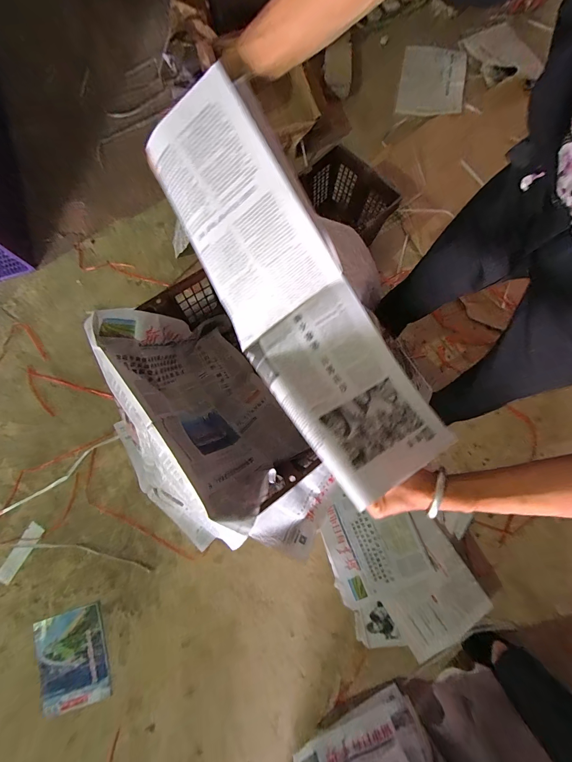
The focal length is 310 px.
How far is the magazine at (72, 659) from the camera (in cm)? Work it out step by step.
Edges: (65, 612), (78, 709)
Actual size ≈ 30.0 cm
Apparent size = √((78 − 65)² + (709 − 612)²) = 98 px
Distance = focal length × actual size ÷ apparent size = 310 × 30.0 ÷ 98 = 94.9 cm
